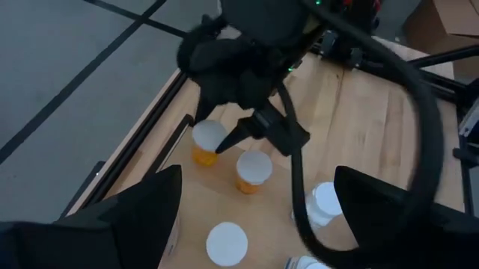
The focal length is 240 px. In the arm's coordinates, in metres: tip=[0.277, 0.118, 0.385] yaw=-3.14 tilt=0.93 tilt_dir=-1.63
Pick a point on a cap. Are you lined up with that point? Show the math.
Cap: at (253, 164)
Going straight down, the gripper lands at: (238, 246)
Gap right in the picture ≈ 0.018 m
Gap up in the picture ≈ 0.098 m
Picture right, in the arm's axes = (cos(yaw), sin(yaw)) = (cos(-3.14), sin(-3.14)) = (-1.000, -0.002)
Picture up, in the arm's axes = (-sin(yaw), cos(yaw)) = (0.002, -1.000)
Move = gap right × picture right + gap up × picture up = 0.018 × (-1.000, -0.002) + 0.098 × (0.002, -1.000) = (-0.018, -0.098) m
Target = tip + move = (0.277, 0.118) + (-0.018, -0.098) = (0.259, 0.020) m
Distance to move = √((-0.018)² + (-0.098)²) = 0.100 m
Lined up (within 0.02 m)? 0.100 ≥ 0.02, so no
